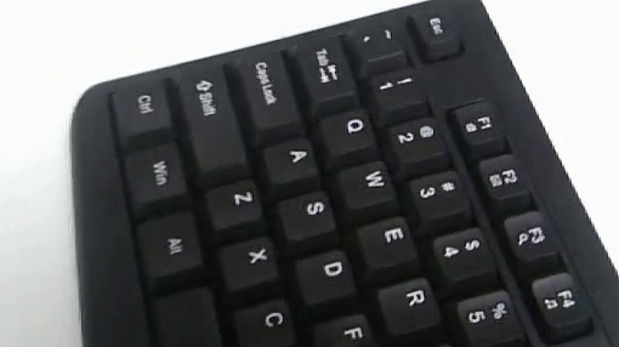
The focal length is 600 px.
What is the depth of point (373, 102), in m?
0.179
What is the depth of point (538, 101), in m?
0.202
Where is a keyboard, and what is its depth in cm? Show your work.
Location: (356, 178)
Edge pixels: (82, 314), (616, 277)
Apparent size = sqrt((616 - 82)**2 + (314 - 277)**2) = 535 px
True size ~ 14.2 cm
Depth = focal length * true size / apparent size = 600 * 14.2 / 535 = 15.9 cm
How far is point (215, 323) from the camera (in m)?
0.154
